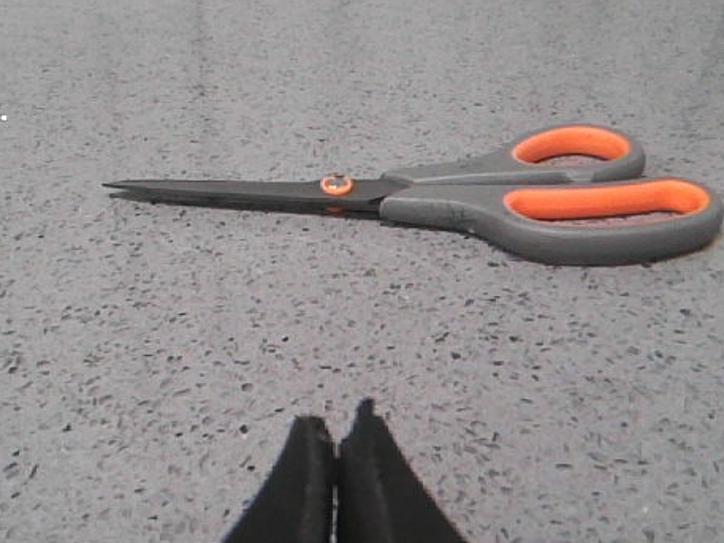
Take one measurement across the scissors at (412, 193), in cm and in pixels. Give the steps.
Actual size ≈ 19.5 cm
Endpoints: (119, 193), (715, 193)
Size in the image = 715 - 119 = 596 px
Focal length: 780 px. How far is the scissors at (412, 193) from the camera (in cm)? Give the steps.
Distance from the camera = focal length * actual size / size in the image = 780 * 19.5 / 596 = 25.5 cm
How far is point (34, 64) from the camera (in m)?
0.379
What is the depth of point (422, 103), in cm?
33.4
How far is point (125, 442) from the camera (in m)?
0.178
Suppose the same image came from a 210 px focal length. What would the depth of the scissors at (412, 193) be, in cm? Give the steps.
Distance from the camera = focal length * actual size / size in the image = 210 * 19.5 / 596 = 6.9 cm
